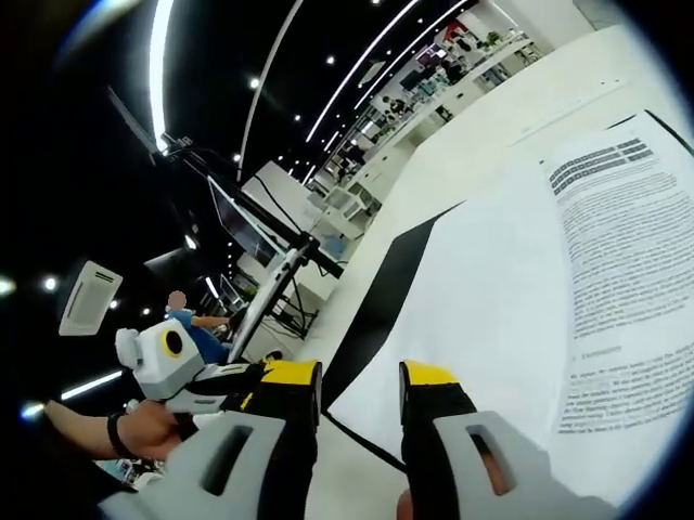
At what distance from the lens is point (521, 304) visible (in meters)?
0.12

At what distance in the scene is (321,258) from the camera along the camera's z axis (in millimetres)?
624

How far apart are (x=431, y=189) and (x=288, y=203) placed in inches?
172.24

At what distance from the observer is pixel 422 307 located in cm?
22.8

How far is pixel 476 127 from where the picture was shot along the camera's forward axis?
0.45 m

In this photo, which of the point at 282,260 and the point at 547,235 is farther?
the point at 282,260

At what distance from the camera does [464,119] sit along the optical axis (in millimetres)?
590

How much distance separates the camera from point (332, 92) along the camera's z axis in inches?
159.78

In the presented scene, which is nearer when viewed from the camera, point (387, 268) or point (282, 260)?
point (387, 268)

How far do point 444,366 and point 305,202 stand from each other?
4675 mm

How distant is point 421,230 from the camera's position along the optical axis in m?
0.36

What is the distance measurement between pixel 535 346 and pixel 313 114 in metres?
5.57

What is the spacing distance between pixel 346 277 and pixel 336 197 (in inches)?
114.99

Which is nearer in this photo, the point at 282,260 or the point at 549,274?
the point at 549,274

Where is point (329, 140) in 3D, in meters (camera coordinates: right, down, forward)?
(-0.642, -3.065, 4.989)

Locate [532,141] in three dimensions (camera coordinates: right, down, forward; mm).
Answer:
(252, -177, 216)

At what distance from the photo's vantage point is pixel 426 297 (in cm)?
23.4

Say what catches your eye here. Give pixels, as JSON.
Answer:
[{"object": "printed page", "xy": [629, 283]}]
